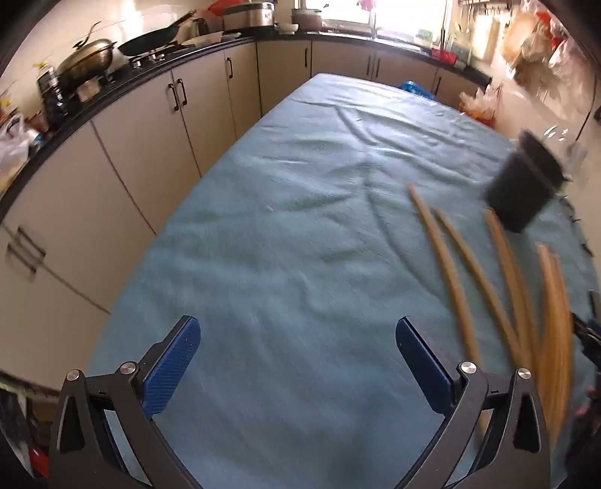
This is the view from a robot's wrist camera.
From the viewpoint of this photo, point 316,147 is 223mm away.
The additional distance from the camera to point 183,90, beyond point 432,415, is 610mm.
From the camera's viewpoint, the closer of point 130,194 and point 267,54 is point 130,194.
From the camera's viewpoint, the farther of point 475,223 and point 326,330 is point 475,223.
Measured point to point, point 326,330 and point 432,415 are 88mm apart.
